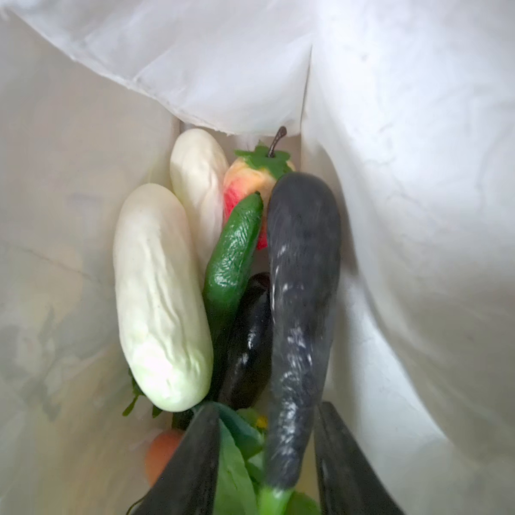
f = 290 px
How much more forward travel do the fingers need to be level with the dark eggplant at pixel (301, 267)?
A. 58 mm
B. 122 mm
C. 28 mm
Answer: A
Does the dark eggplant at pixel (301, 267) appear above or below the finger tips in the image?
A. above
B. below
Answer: A
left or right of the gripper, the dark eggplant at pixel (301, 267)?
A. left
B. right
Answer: B
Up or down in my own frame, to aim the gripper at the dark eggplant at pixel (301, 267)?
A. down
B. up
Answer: B
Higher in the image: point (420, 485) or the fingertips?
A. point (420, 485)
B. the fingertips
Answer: B
